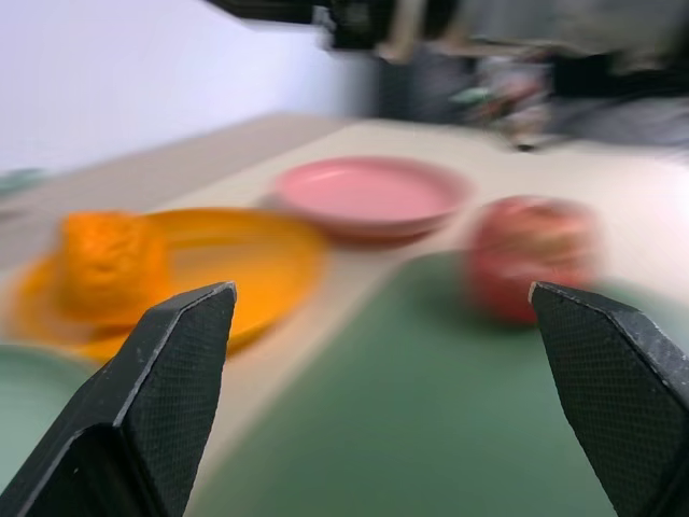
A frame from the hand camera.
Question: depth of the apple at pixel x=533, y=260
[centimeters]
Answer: 22.6 centimeters

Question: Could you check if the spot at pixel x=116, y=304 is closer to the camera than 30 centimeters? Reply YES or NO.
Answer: YES

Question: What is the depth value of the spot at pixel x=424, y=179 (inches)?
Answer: 18.7 inches

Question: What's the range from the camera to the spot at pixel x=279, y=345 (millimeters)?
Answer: 246 millimeters

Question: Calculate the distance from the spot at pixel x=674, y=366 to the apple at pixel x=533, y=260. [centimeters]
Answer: 17.3 centimeters

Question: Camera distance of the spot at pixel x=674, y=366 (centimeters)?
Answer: 6.2 centimeters

